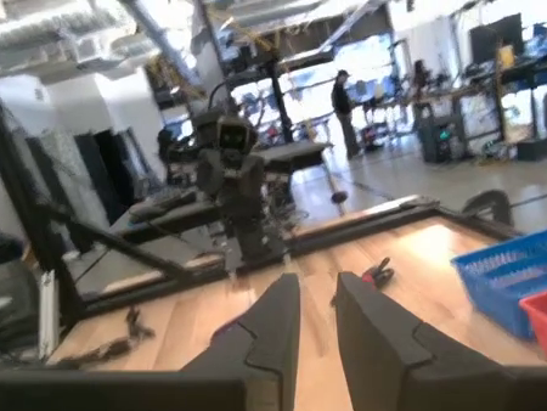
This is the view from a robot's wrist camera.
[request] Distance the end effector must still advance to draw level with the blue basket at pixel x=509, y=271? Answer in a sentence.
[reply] The gripper's remaining advance to be level with the blue basket at pixel x=509, y=271 is 0.312 m.
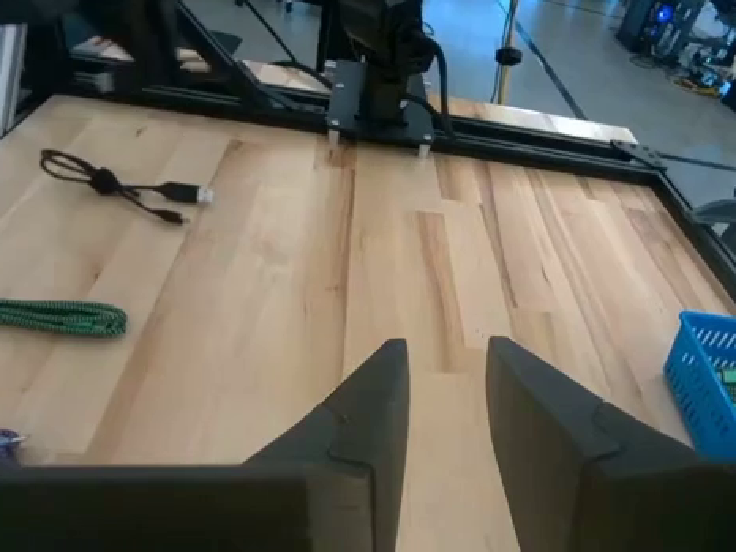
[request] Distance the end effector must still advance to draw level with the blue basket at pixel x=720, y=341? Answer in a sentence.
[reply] The gripper's remaining advance to be level with the blue basket at pixel x=720, y=341 is 0.258 m.
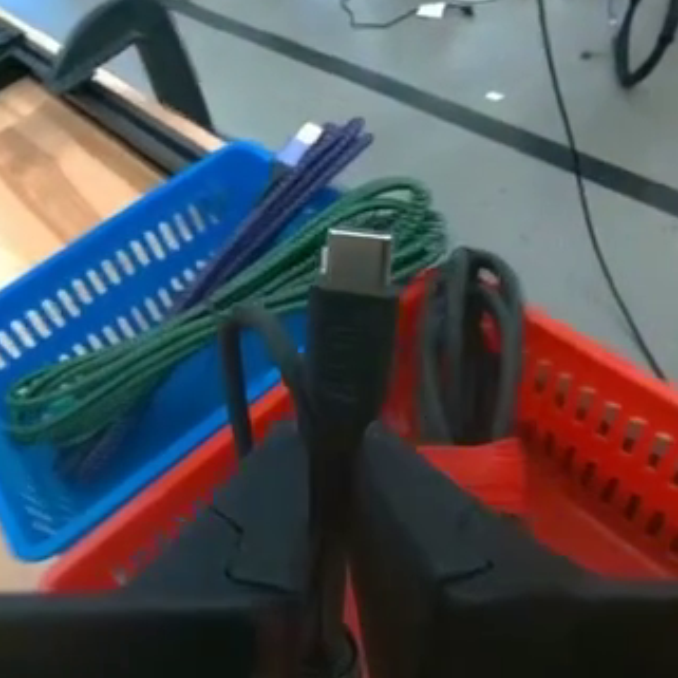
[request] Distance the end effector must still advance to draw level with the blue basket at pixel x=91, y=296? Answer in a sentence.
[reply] The gripper's remaining advance to be level with the blue basket at pixel x=91, y=296 is 0.168 m.
